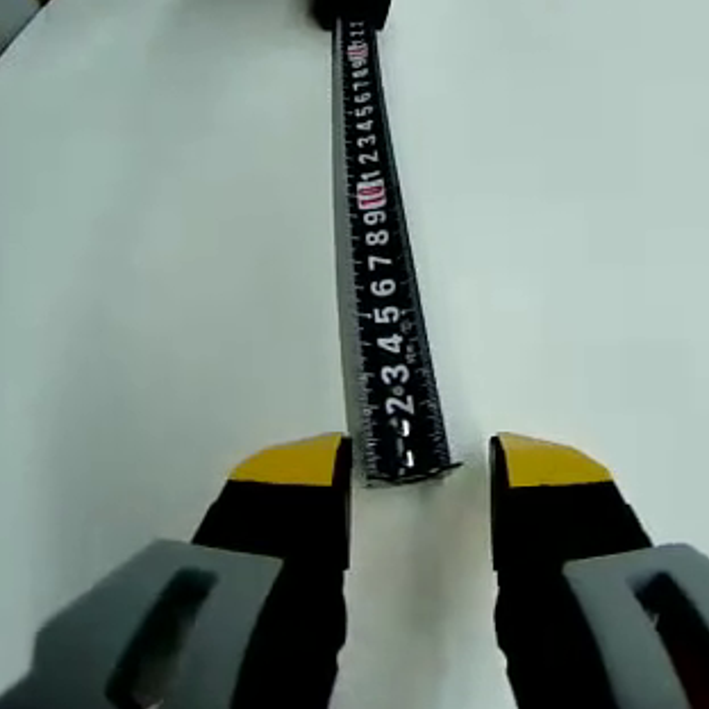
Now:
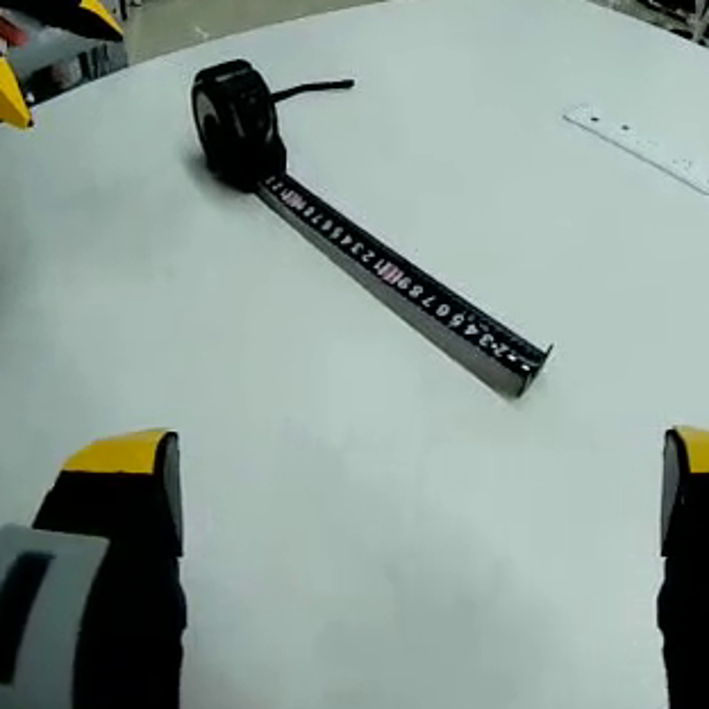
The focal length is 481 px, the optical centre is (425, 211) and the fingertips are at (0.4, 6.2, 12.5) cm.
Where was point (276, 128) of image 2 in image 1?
out of view
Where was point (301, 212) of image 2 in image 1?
[351, 70]
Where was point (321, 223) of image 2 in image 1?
[358, 92]
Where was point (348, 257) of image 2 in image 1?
[348, 145]
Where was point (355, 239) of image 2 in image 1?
[373, 130]
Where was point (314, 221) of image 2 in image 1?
[354, 86]
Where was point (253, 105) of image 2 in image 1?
out of view
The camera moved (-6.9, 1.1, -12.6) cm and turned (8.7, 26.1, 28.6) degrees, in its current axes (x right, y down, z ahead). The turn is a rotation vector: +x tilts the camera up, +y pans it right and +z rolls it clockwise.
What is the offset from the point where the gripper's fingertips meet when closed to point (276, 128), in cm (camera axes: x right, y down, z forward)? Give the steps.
In image 1: out of view, so can't triangulate
Estimated depth ≈ 33.6 cm
Right of the camera ≈ -10.9 cm
Down from the camera ≈ -6.1 cm
From the fingertips = (right, down, depth) - fingertips = (-10.9, -6.1, 33.6) - (0.4, 6.2, 12.5) = (-11.3, -12.3, 21.1) cm
Would closing now pinch that exact spot? no
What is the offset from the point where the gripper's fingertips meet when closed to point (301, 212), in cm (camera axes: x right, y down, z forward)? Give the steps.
In image 1: (351, 70)
Lens distortion: small
Without the rotation = (351, 70) rotated by (-8.7, -26.1, -28.6) degrees = (48, 246)
Disparity in x = 48 - 301 = -253 px
Pixels from centre = 48 - 425 = -377 px
Depth = (focal length · move right - pixels from centre · move ahead) / disparity = (481 · (-6.9) - (-377) · (-12.6)) / (-253) = (-3318.9 - 4750.2) / (-253) = -8069.1 / (-253) = 31.9 cm
Right of the camera ≈ -8.4 cm
Down from the camera ≈ 0.0 cm
From the fingertips = (right, down, depth) - fingertips = (-8.4, 0.0, 31.9) - (0.4, 6.2, 12.5) = (-8.8, -6.2, 19.4) cm
Would closing now pinch that exact spot? no
